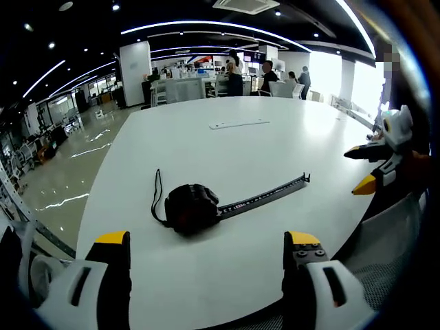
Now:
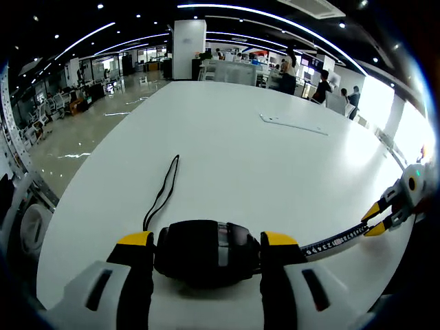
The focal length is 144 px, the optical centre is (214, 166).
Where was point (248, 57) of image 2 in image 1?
[194, 66]
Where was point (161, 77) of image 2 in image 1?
[115, 107]
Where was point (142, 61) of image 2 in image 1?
[94, 94]
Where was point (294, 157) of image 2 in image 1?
[239, 148]
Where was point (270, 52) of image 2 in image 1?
[214, 56]
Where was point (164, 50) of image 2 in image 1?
[113, 78]
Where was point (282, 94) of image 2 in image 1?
[228, 98]
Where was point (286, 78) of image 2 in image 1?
[232, 78]
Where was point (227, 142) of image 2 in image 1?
[189, 152]
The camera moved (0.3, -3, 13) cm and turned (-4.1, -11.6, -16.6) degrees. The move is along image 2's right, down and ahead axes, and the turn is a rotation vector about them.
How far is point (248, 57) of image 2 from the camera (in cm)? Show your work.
Match in image 1: (194, 66)
Lens distortion: too large to triangulate
Depth ≈ 441.6 cm
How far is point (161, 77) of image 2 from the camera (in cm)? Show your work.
Match in image 1: (115, 107)
Lens distortion: too large to triangulate
Depth ≈ 459.4 cm
